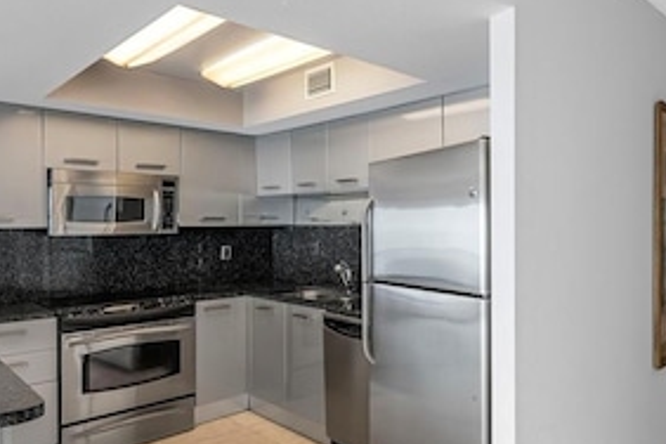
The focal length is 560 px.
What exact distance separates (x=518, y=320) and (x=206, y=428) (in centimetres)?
278

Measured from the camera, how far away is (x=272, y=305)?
3.96 meters

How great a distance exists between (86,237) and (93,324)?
85cm

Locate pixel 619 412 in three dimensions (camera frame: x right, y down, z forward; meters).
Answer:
(1.20, 0.79, 2.12)

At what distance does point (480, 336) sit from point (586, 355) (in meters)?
0.45

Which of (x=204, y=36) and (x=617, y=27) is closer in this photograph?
(x=617, y=27)

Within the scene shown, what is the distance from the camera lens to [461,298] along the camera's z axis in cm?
201

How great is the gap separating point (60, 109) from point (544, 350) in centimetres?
323

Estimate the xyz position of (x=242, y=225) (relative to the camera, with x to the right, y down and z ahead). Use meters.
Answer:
(-0.65, 0.03, 4.53)

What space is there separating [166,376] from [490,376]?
2.49 m

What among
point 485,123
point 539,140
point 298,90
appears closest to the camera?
point 539,140

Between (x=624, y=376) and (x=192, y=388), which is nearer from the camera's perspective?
(x=624, y=376)

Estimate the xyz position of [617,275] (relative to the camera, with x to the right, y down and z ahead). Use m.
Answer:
(1.19, 0.22, 2.12)

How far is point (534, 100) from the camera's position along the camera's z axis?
1.81m

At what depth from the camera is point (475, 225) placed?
6.36 ft

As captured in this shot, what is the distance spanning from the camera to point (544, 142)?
6.01 feet

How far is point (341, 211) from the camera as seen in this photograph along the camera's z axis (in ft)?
13.2

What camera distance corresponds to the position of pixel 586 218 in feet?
6.49

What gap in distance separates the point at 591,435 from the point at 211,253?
11.0ft

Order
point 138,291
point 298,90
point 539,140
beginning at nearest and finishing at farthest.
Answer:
point 539,140 < point 298,90 < point 138,291

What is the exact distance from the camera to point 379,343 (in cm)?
256

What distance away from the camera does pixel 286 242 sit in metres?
4.86

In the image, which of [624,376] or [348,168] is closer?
[624,376]
